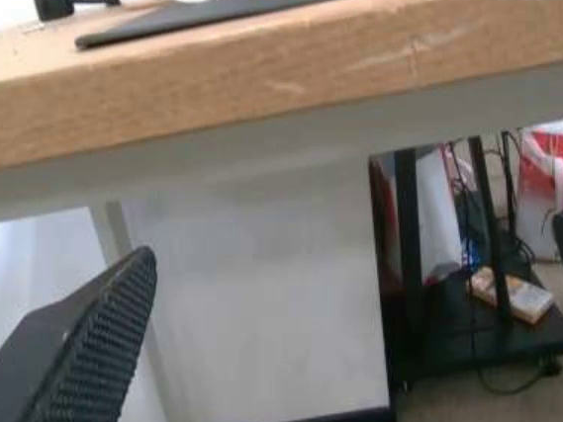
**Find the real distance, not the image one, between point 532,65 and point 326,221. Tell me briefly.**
Around 748mm, point to point.

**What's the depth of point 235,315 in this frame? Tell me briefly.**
Roughly 957mm.

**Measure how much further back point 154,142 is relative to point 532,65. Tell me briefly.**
25mm behind.

